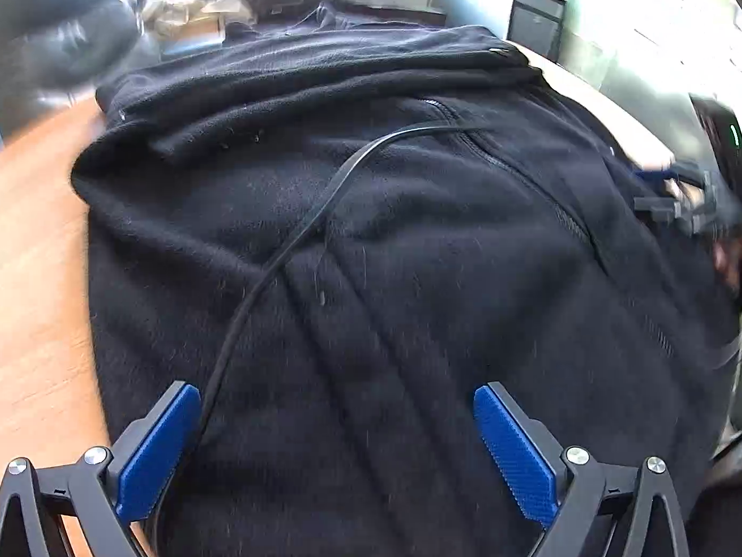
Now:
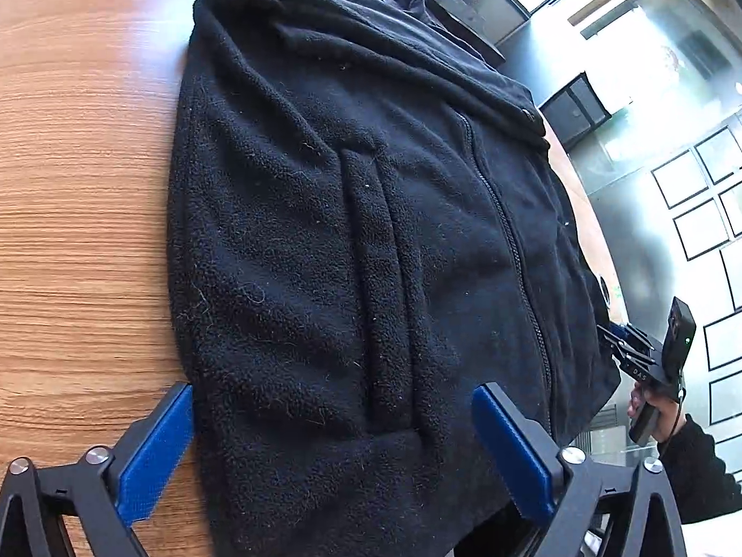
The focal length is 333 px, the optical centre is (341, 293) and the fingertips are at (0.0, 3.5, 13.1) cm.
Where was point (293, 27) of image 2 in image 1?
[172, 135]
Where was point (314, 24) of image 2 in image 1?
[197, 114]
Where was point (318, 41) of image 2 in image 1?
[203, 134]
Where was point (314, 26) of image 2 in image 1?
[198, 117]
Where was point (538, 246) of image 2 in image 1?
[599, 202]
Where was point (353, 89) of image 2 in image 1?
[276, 155]
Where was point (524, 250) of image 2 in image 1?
[588, 220]
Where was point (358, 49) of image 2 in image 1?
[258, 108]
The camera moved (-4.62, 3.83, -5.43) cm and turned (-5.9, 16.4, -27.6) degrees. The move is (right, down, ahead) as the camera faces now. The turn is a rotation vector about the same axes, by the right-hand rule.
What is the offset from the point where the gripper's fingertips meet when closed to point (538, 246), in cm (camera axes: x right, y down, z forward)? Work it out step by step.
In image 1: (599, 202)
Lens distortion: too large to triangulate
Estimated depth ≈ 27.2 cm
Right of the camera ≈ 18.6 cm
Down from the camera ≈ -4.5 cm
From the fingertips = (right, down, depth) - fingertips = (18.6, -4.5, 27.2) - (0.0, 3.5, 13.1) = (18.6, -8.0, 14.1) cm
Would closing now pinch that exact spot? no
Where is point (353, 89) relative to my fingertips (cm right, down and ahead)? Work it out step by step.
In image 1: (276, 155)
Lens distortion: large, but it mostly cancels out here
Without the rotation = (276, 155) rotated by (5.9, -16.4, 27.6) degrees = (259, 61)
Parallax in x = 259 - 353 = -94 px
Pixels from centre = 259 - 341 = -82 px
Depth = (focal length · move right - pixels from centre · move ahead) / parallax = (333 · (-4.62) - (-82) · (-5.43)) / (-94) = (-1538.46 - 445.26) / (-94) = -1983.72 / (-94) = 21.1 cm
Right of the camera ≈ 0.9 cm
Down from the camera ≈ -15.0 cm
From the fingertips = (right, down, depth) - fingertips = (0.9, -15.0, 21.1) - (0.0, 3.5, 13.1) = (0.9, -18.5, 8.0) cm
Would closing now pinch that exact spot? no
